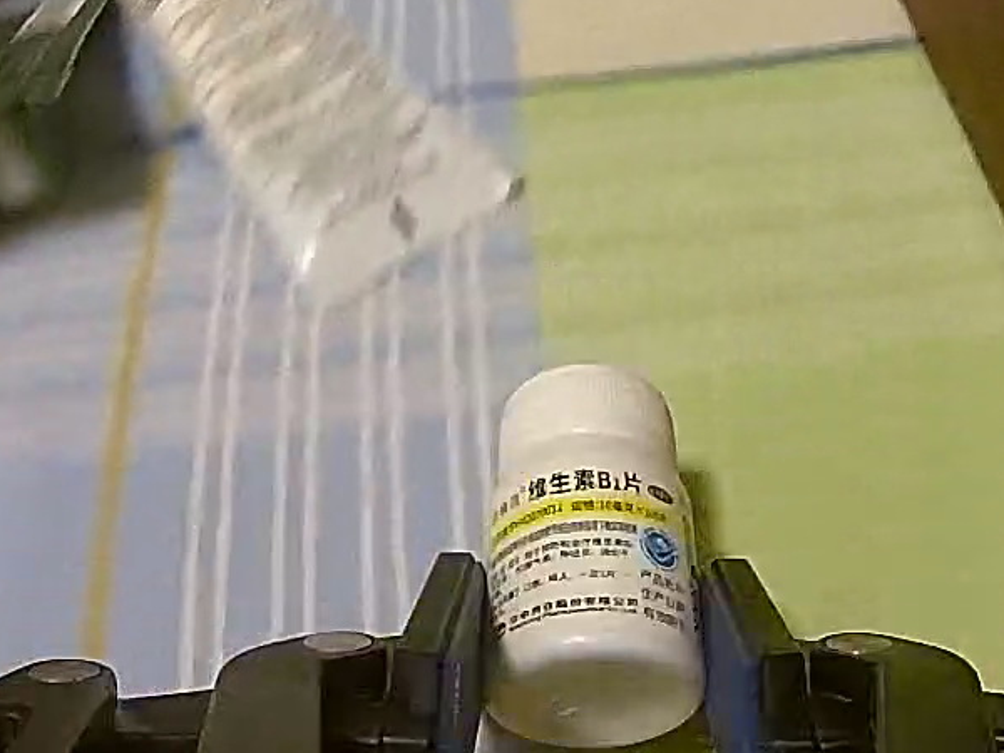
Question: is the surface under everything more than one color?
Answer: yes, it is

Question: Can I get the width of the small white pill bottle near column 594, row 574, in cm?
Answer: Approx. 2.4 cm

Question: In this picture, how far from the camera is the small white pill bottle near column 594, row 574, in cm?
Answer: Approx. 13.4 cm

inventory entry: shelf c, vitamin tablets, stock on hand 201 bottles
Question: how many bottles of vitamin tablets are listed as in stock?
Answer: the entry lists 201 bottles in stock.

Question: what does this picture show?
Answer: a dark gripper with its jaws on either side of a small white bottle with a printed label, over a colorful patterned surface.

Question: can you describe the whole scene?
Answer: a white bottle with chinese text and a yellow stripe on its label sits between two black gripper jaws at the bottom of the view. behind it is a blurry, crinkly white packet on a surface with blue, striped and green areas. a dark blurry object is in the upper left corner.

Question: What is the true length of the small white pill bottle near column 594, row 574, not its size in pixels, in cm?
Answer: Approx. 4.7 cm

